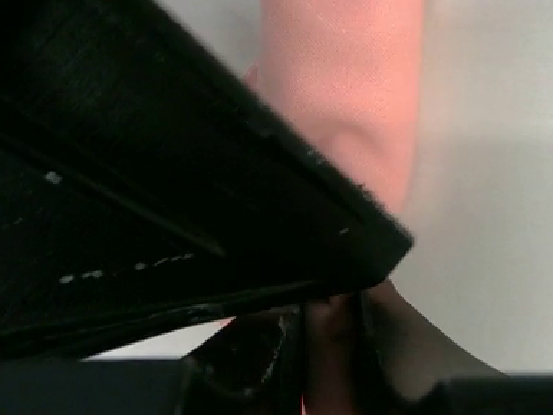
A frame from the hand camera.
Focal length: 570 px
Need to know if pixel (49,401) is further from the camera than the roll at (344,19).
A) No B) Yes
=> A)
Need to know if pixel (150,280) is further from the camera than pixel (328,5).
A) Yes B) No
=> B)
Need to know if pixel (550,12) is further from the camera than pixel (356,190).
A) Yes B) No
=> A)
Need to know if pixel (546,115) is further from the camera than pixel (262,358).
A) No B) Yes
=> B)
